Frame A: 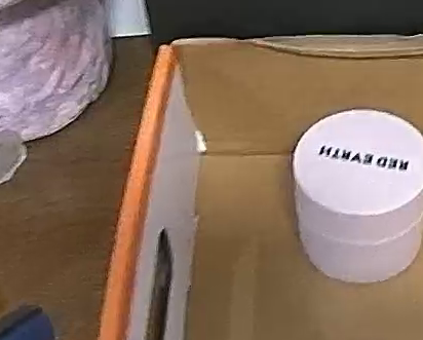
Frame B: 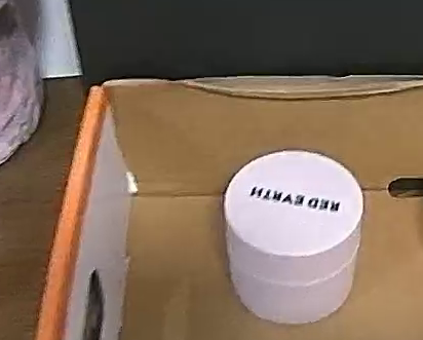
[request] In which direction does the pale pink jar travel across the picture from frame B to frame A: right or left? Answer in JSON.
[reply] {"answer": "right"}
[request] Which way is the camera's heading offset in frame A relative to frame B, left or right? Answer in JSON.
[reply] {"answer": "left"}
